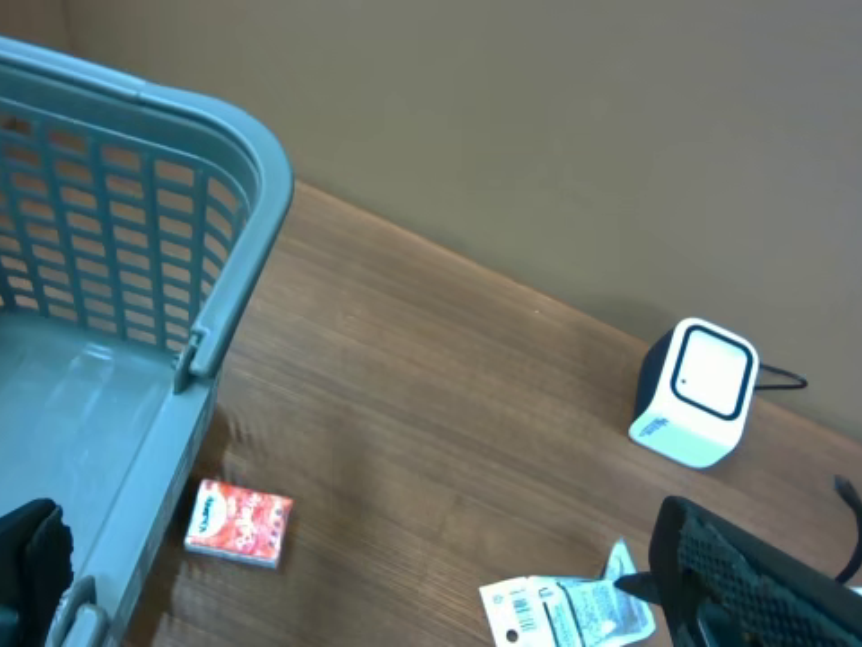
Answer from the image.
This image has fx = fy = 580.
Determine the physical width of the red packet. Roughly is fine.
=> 7 cm.
Compute the depth of the basket in camera coordinates. Roughly is fine.
=> 39 cm.
